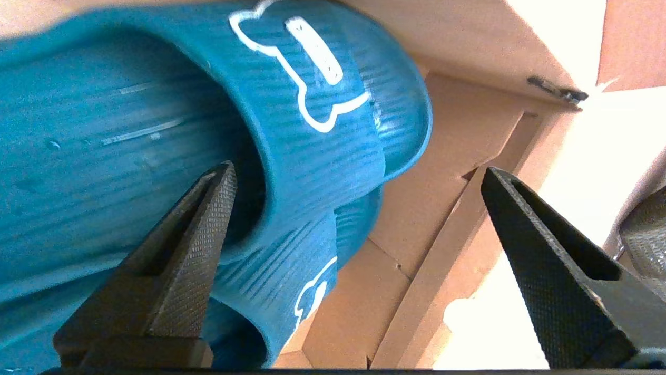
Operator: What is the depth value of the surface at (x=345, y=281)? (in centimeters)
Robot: 28.4 centimeters
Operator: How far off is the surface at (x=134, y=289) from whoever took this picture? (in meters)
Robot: 0.070 meters
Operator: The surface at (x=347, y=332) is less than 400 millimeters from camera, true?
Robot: Yes
